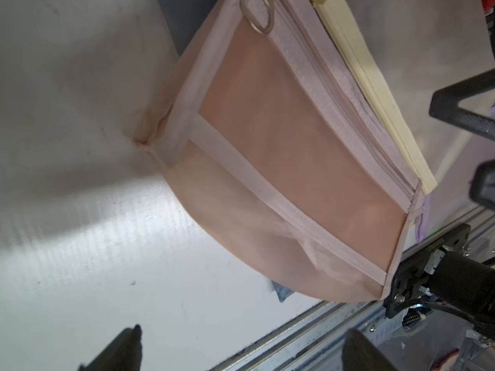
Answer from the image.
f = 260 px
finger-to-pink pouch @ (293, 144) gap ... 10.7 cm
